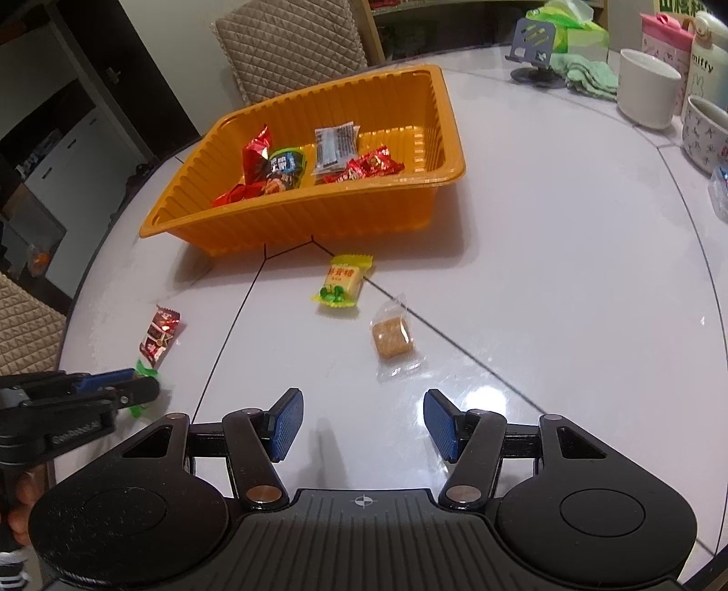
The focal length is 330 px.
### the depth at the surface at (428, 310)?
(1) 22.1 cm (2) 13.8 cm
1

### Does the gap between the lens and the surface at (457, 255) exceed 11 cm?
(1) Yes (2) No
1

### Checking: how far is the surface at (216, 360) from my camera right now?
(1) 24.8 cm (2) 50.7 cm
1

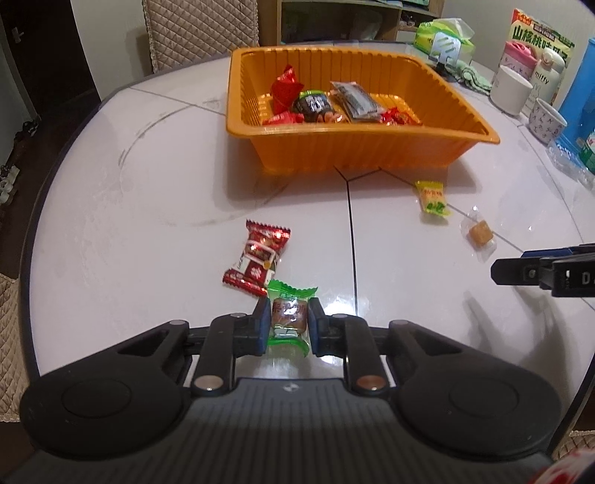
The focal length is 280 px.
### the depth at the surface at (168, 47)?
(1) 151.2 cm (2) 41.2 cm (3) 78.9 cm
3

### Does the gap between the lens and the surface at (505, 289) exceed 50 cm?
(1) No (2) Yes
1

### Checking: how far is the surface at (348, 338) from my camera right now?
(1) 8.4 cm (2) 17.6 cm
1

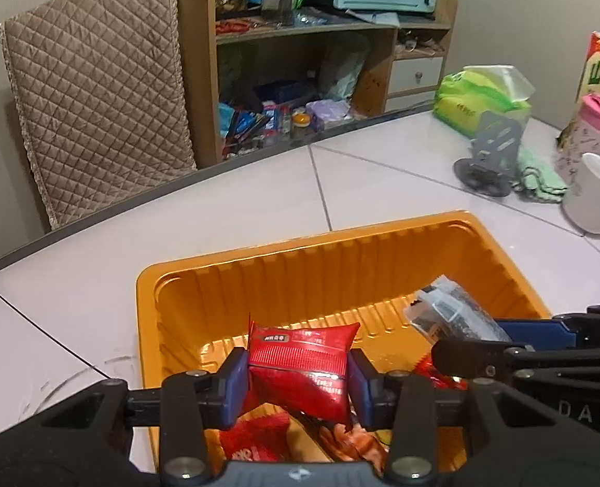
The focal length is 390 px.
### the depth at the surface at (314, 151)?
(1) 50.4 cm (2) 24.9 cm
1

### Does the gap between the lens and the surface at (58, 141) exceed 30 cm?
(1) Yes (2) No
1

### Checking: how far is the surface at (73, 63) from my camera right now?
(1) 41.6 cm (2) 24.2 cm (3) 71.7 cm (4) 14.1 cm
3

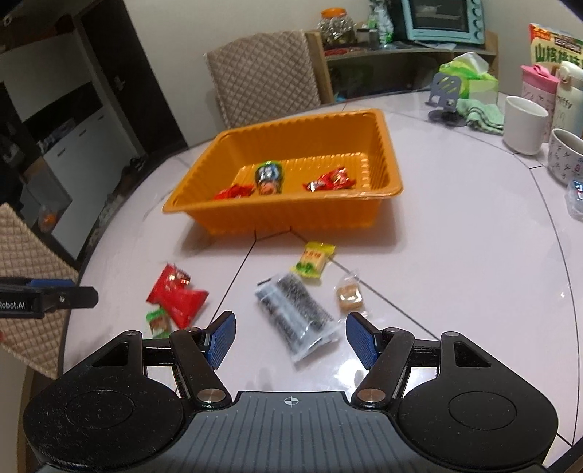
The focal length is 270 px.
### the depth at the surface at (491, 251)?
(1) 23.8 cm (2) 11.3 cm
1

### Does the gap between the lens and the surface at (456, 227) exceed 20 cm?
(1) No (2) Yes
2

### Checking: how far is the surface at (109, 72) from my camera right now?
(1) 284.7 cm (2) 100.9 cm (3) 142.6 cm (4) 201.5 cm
4

